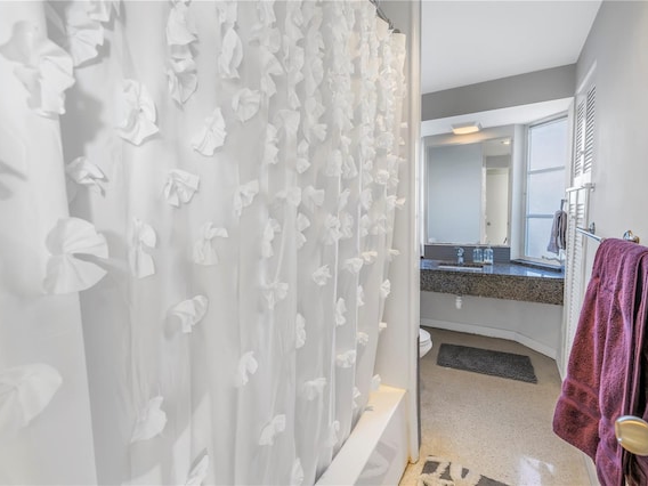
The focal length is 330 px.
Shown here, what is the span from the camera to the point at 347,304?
1.19 m

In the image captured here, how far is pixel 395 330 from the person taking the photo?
1.65 m

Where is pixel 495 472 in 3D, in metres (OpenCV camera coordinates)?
(0.86, 1.14, 1.63)

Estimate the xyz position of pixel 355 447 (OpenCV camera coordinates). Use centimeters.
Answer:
(12, 77, 124)

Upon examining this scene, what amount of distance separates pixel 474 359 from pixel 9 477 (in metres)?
3.04

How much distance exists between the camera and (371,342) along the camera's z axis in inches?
54.3

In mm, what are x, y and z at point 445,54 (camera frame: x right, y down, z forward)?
(888, -1378, 2390)

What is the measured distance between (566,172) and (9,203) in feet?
10.5

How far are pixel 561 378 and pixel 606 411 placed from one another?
6.21 ft

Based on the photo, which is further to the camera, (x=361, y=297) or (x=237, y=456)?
(x=361, y=297)

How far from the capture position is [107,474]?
54cm

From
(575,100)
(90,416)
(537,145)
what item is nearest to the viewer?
(90,416)

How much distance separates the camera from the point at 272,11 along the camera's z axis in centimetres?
76

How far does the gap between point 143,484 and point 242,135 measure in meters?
0.68

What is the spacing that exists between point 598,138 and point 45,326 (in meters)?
2.34

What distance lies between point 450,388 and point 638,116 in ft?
6.45

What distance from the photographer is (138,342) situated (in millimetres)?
547

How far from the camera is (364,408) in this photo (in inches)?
56.6

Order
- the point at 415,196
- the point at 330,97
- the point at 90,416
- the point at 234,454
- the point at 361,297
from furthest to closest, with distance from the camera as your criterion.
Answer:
the point at 415,196
the point at 361,297
the point at 330,97
the point at 234,454
the point at 90,416

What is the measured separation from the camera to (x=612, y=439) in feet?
3.05

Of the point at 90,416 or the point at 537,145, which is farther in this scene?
the point at 537,145

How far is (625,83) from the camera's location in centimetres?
134

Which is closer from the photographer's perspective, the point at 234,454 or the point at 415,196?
the point at 234,454
